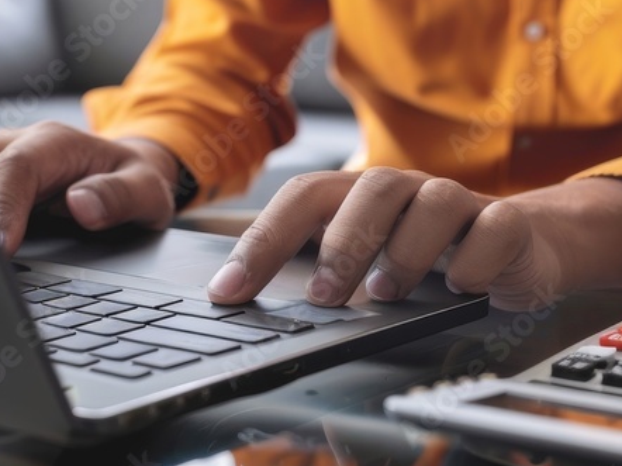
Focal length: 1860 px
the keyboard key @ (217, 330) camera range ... 674 millimetres
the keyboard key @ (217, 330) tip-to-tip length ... 42 millimetres
